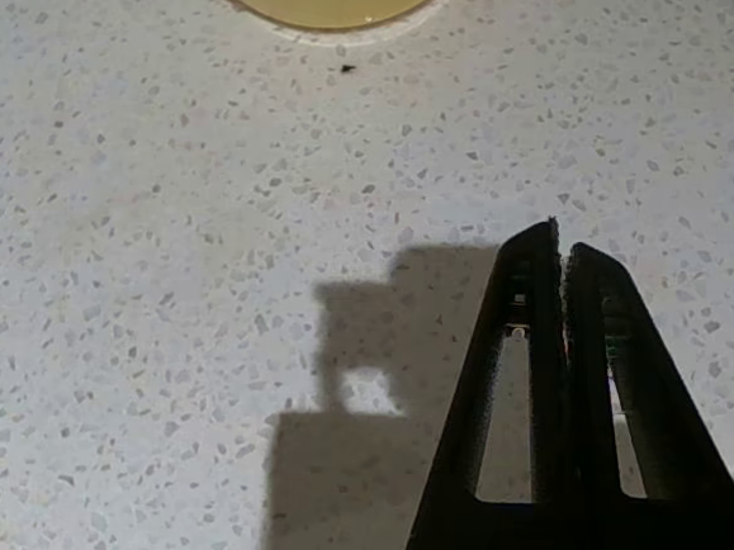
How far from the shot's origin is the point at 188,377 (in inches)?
10.05

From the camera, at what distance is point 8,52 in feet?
1.004

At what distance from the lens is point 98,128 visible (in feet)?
0.951

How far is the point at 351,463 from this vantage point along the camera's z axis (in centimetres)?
23.8

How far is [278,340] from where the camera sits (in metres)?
0.254

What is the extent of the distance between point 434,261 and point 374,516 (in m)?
0.078

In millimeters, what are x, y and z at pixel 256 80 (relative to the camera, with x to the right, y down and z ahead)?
(-36, -66, 287)

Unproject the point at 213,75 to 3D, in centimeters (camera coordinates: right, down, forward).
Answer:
(-5.1, -6.8, 29.0)

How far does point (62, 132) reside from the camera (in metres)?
0.292

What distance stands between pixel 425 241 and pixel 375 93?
5.6cm

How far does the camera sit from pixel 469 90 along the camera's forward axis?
0.273 meters

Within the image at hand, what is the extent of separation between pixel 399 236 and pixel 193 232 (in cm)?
6.6

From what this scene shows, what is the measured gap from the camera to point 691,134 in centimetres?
25.5

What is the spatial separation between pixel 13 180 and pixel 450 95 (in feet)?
0.481

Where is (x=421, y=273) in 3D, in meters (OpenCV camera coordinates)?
(0.017, 0.000, 0.254)

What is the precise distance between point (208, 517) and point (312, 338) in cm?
5.9

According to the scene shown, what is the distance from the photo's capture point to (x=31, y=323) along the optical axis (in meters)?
0.269

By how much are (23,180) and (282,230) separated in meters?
0.090
